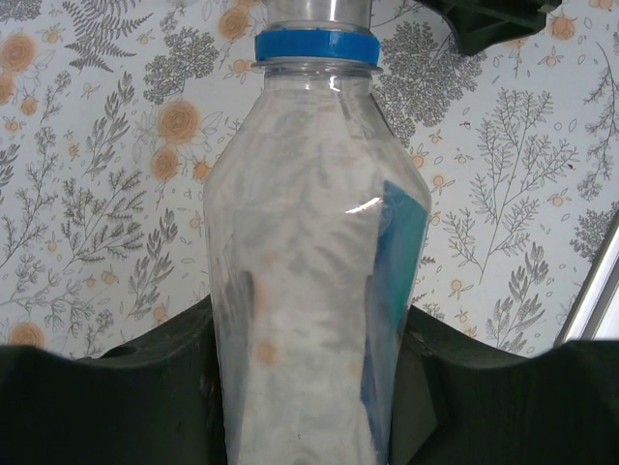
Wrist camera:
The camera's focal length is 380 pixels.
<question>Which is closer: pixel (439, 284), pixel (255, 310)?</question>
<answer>pixel (255, 310)</answer>
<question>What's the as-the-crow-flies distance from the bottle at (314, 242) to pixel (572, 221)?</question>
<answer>31.6 centimeters</answer>
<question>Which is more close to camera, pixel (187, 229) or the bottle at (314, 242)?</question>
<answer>the bottle at (314, 242)</answer>
